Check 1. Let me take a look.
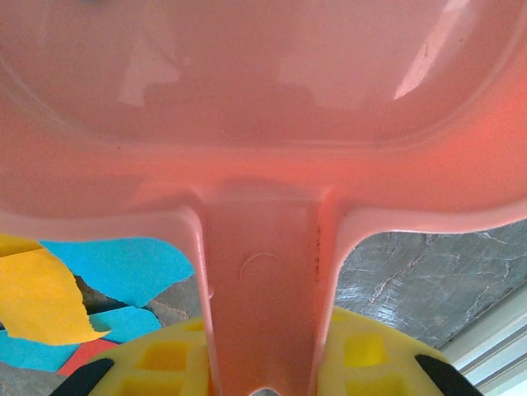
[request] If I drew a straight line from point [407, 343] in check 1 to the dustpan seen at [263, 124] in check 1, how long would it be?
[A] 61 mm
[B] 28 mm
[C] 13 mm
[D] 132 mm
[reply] A
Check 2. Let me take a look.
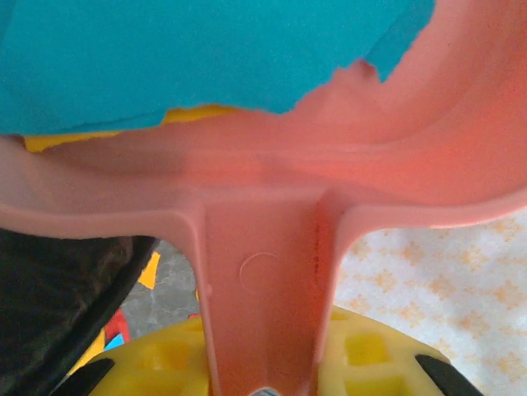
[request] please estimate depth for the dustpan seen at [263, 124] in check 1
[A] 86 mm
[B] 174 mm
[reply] A
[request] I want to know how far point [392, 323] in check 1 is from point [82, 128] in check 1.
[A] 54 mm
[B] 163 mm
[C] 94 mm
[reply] B
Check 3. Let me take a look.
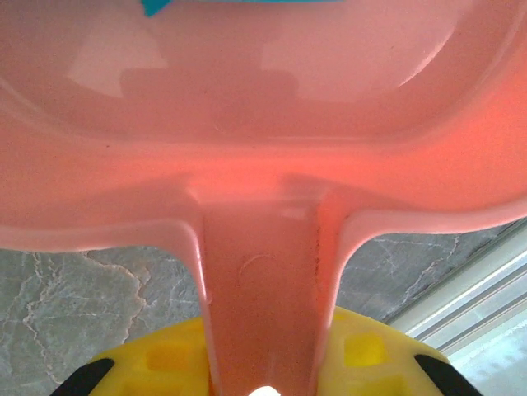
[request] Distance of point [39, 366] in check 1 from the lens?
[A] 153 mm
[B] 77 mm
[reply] A
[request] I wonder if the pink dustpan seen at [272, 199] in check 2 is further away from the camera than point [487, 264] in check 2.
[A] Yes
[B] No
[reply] B
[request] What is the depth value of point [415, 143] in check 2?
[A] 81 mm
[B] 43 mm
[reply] A
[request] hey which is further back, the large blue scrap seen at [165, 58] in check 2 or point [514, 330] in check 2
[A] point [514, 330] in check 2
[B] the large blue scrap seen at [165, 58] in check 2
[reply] A
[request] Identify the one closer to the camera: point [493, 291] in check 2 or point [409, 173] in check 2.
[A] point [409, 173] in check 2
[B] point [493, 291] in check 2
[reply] A
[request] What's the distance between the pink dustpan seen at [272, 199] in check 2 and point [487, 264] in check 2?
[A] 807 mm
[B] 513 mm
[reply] A
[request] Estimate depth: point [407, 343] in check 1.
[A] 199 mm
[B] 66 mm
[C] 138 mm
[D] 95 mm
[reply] B
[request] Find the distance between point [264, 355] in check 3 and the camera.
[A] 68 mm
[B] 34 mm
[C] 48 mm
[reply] A
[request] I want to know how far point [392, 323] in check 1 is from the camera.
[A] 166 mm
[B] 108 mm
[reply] A
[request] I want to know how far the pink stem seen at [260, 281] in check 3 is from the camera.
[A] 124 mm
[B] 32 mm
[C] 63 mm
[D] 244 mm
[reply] C
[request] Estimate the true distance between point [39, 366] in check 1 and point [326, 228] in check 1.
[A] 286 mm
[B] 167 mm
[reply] B
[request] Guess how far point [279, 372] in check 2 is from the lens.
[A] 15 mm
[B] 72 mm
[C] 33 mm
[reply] B
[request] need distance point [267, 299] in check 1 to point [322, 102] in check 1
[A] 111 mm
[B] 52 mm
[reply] B
